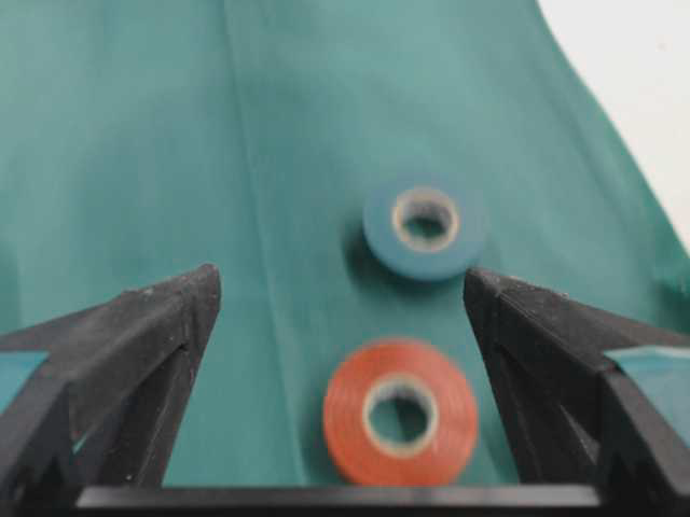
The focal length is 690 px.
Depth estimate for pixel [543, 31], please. 0.493 m
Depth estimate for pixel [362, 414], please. 0.329 m
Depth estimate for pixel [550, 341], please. 0.115 m
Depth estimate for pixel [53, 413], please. 0.089 m
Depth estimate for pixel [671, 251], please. 0.400 m
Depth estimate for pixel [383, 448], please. 0.321 m
